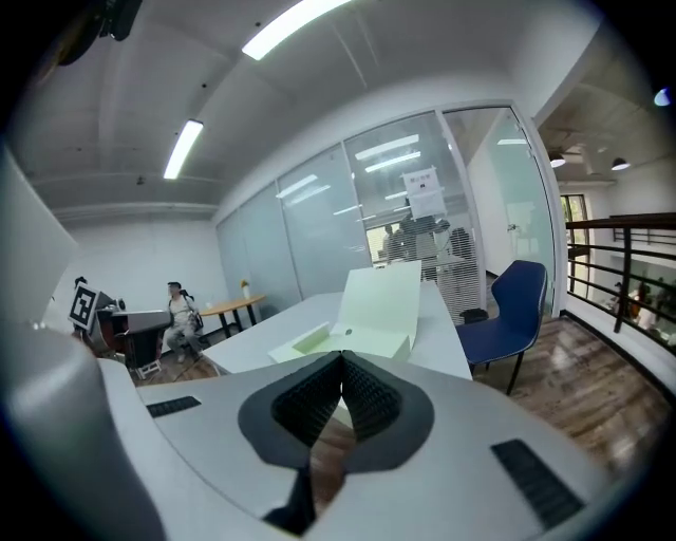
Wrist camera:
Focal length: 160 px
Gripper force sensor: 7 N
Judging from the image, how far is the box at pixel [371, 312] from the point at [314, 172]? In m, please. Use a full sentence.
The straight-line distance between the box at pixel [371, 312] and the point at [314, 172] is 1.90 m.
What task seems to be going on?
Possibly opening or closing a box.
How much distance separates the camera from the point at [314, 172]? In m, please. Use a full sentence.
The distance between the lens and the point at [314, 172] is 1.80 m.
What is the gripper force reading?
The gripper force reading is 7 N.
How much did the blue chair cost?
Can't tell from the photo.
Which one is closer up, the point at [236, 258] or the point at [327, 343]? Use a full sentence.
Looking at the point at [236, 258] and the point at [327, 343], what sits nearer the lens is the point at [327, 343].
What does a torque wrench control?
How tightly a fastener is turned.
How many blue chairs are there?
There is one blue chair.
